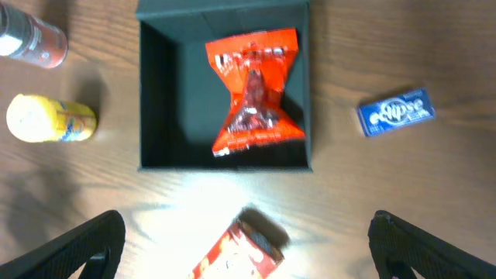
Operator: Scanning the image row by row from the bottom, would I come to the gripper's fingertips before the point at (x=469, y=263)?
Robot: No.
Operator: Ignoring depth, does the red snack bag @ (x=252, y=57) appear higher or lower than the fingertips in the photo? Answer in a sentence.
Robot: The red snack bag @ (x=252, y=57) is higher in the photo.
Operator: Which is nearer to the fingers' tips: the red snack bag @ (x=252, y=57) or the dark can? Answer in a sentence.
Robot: The closer one is the red snack bag.
